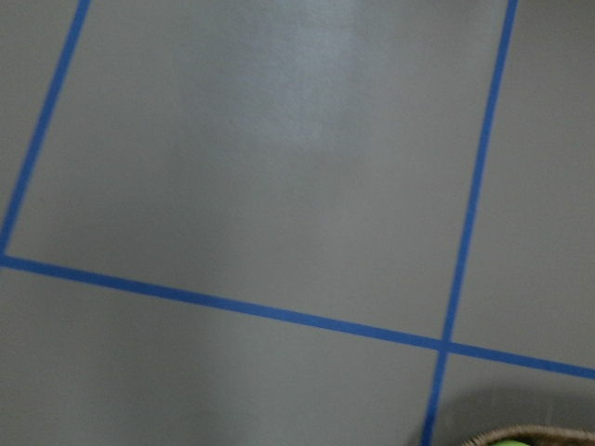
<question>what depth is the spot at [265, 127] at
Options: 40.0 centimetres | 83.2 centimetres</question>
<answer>40.0 centimetres</answer>
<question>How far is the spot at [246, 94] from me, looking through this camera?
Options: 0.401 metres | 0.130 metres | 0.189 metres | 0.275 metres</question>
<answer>0.401 metres</answer>
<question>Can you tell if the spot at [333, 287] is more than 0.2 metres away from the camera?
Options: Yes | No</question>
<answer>Yes</answer>
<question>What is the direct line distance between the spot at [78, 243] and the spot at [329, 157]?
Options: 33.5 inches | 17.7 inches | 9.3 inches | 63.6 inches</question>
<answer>9.3 inches</answer>
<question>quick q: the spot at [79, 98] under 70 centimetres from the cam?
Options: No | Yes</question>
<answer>Yes</answer>
